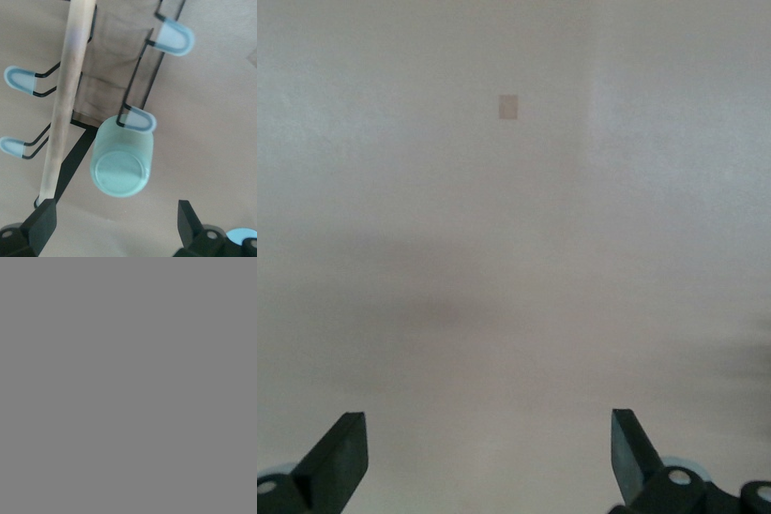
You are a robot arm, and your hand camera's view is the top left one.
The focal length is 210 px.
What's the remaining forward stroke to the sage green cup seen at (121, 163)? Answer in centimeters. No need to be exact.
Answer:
3 centimeters
